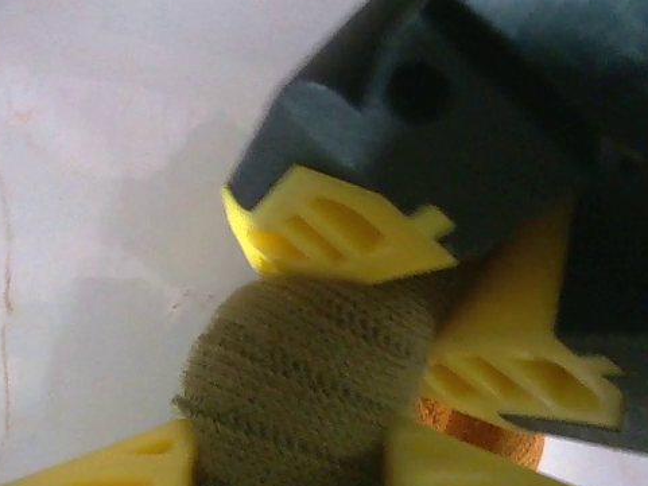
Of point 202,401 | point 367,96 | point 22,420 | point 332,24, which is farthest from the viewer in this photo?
point 332,24

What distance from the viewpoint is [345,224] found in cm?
6.5

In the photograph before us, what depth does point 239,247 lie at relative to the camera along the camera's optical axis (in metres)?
0.12

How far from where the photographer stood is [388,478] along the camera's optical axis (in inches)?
2.85

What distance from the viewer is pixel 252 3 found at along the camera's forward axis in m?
0.14

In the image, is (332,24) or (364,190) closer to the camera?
(364,190)

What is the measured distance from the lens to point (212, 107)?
0.13 meters

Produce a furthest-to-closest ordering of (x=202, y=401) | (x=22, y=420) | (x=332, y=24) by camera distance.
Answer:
(x=332, y=24) → (x=22, y=420) → (x=202, y=401)

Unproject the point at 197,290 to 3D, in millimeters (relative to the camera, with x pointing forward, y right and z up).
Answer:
(119, -29, -11)

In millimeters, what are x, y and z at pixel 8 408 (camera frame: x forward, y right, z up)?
(100, -63, -33)

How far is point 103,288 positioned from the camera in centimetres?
11.1

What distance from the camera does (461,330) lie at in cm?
8.1

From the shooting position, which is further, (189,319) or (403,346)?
(189,319)

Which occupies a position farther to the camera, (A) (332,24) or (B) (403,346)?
(A) (332,24)

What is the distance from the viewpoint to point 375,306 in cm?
8.0

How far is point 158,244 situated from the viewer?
0.383ft

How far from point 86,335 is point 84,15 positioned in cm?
7.2

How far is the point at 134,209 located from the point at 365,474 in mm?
75

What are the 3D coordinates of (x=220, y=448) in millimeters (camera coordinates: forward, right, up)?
(74, -15, -29)

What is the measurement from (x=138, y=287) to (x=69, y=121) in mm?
40

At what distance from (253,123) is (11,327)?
72mm

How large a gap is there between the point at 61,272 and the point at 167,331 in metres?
0.03
